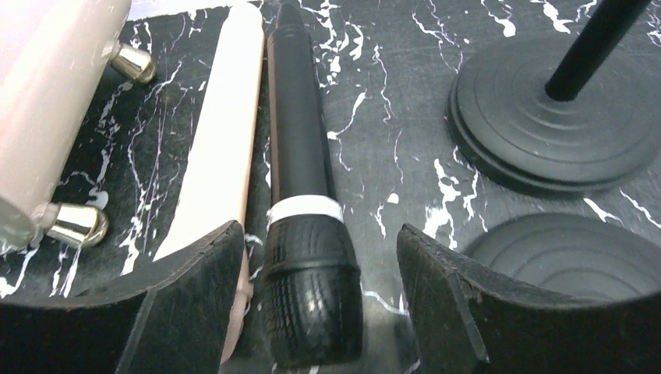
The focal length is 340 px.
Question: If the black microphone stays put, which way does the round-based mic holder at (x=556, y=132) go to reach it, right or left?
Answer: left

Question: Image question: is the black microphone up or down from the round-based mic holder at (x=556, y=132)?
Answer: down

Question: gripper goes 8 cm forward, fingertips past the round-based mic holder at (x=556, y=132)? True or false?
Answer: true

